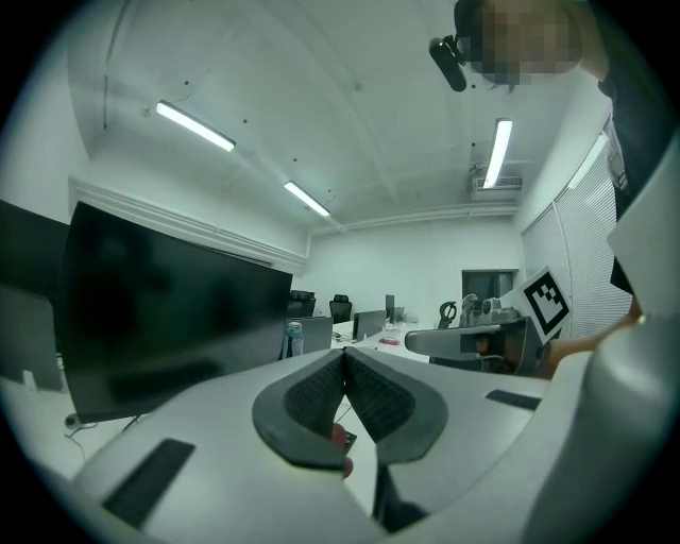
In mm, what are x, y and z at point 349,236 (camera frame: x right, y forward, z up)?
(211, 4218, 904)

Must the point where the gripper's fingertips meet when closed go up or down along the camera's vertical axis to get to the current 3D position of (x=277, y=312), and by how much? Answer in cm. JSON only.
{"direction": "down", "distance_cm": 10.2}

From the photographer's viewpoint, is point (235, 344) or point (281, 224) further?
point (281, 224)

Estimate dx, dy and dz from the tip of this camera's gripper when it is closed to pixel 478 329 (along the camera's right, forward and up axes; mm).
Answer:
(124, 11, -4)

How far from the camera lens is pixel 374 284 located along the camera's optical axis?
3.644 meters

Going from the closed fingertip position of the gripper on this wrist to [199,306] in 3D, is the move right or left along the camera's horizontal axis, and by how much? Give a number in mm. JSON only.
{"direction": "left", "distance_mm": 322}

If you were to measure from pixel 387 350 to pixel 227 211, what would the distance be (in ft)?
11.881

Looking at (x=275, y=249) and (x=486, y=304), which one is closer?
(x=486, y=304)

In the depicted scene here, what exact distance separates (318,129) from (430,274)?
11.101ft

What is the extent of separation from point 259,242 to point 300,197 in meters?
1.431

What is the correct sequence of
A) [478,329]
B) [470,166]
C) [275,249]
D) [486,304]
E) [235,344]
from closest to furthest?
[478,329], [486,304], [235,344], [470,166], [275,249]

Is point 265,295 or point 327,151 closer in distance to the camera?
point 265,295

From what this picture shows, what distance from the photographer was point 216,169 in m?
2.414

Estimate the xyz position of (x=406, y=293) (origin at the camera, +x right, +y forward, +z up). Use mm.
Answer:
(1398, 3269, -508)

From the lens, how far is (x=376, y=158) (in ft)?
7.945

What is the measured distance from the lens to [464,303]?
1.918m

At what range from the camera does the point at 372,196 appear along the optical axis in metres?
3.497

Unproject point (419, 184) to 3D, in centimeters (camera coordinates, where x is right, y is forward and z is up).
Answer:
(164.2, 294.4, 181.0)

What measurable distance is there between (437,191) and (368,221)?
1.742m

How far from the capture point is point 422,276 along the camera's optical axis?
10.396 ft

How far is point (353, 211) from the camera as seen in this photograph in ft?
13.661

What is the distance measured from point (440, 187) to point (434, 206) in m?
0.449

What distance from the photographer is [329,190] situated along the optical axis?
345.9 centimetres

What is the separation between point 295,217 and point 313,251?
1119mm

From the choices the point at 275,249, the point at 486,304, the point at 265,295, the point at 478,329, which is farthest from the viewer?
the point at 275,249

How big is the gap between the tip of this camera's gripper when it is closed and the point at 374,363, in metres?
0.033

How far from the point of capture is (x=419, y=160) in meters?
2.408
